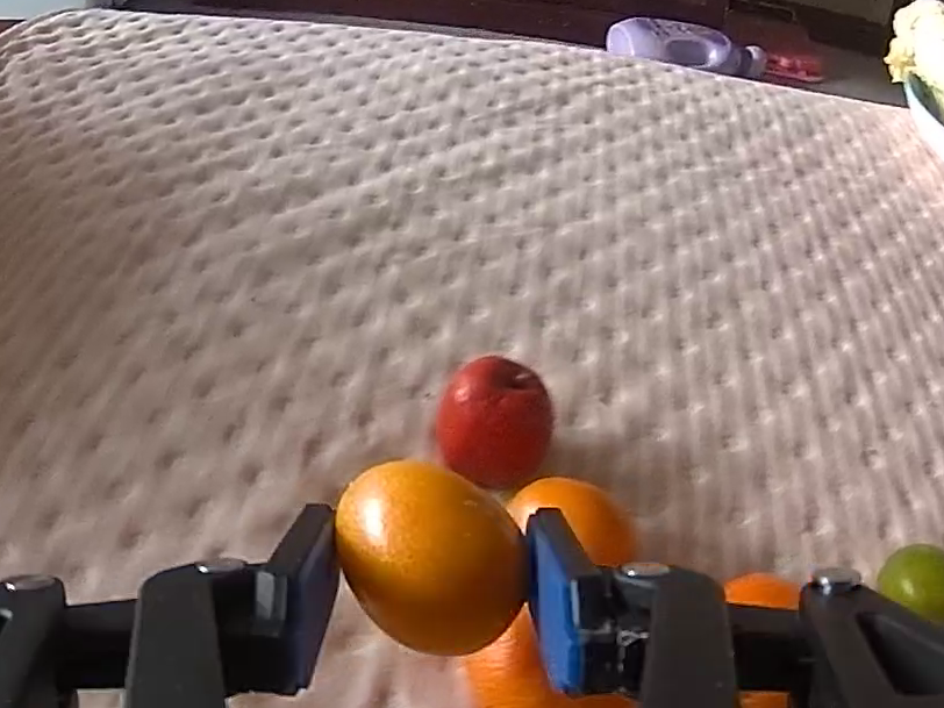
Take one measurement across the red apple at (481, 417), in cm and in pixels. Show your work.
Real size ≈ 3.2 cm
Opposite edges: (440, 404), (549, 440)
Size in pixels = sqrt((549 - 440)^2 + (440 - 404)^2) = 115 px
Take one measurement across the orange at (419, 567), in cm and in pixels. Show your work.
Real size ≈ 2.8 cm
Opposite edges: (380, 627), (474, 486)
Size in pixels = sqrt((474 - 380)^2 + (627 - 486)^2) = 169 px
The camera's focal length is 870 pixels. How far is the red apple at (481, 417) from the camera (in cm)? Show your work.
Distance from the camera = focal length * real size / size in pixels = 870 * 3.2 / 115 = 24.2 cm
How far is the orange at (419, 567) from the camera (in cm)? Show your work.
Distance from the camera = focal length * real size / size in pixels = 870 * 2.8 / 169 = 14.4 cm
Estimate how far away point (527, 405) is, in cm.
23.3
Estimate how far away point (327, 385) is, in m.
0.272
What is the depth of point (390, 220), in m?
0.347
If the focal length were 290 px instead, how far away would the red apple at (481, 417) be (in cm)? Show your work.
Distance from the camera = focal length * real size / size in pixels = 290 * 3.2 / 115 = 8.1 cm
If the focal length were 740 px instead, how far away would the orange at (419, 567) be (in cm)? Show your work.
Distance from the camera = focal length * real size / size in pixels = 740 * 2.8 / 169 = 12.3 cm
